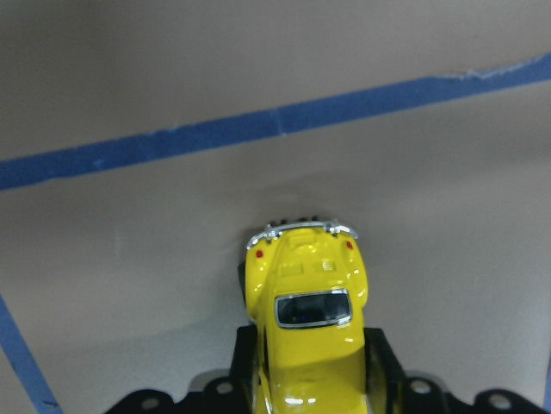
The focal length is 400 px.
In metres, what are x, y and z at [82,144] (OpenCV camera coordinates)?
(-0.070, -0.023, 0.142)

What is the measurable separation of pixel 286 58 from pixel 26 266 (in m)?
0.13

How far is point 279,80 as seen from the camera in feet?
0.46

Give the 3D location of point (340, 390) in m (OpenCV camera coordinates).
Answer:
(0.017, 0.050, 0.111)

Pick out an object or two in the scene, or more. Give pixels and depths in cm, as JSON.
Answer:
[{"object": "car", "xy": [307, 320], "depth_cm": 13.6}]

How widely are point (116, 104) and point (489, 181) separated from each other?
0.15 meters

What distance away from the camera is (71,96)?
0.445 feet

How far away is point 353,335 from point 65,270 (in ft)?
0.37

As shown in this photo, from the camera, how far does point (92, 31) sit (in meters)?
0.13

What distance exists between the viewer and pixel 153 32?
0.13 m

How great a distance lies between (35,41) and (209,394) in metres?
0.12

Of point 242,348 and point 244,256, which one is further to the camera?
point 244,256

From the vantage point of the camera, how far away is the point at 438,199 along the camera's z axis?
16.5 centimetres

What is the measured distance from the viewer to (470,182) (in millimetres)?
163

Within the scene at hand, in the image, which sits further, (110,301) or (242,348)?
(110,301)

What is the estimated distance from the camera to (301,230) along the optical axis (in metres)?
0.15

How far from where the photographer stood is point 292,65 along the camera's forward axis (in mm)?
139

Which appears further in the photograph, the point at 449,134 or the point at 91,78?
the point at 449,134
